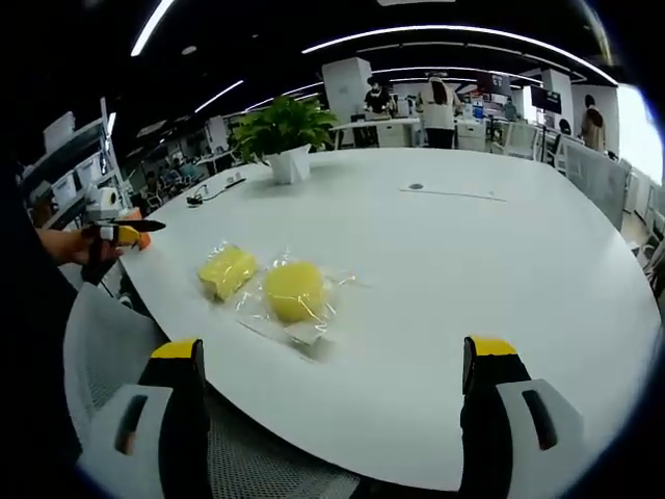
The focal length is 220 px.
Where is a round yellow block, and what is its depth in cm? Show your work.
Pixel: (294, 285)
Endpoints: (267, 297), (323, 286)
Apparent span = √((323 - 267)² + (297 - 286)²) = 57 px
True span ≈ 7.2 cm
Distance from the camera = focal length × true span / apparent span = 220 × 7.2 / 57 = 27.8 cm
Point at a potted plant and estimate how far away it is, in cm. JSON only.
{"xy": [277, 134], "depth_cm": 64.6}
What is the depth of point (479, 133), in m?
2.166
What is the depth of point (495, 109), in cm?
197.2
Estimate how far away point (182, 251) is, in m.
0.513
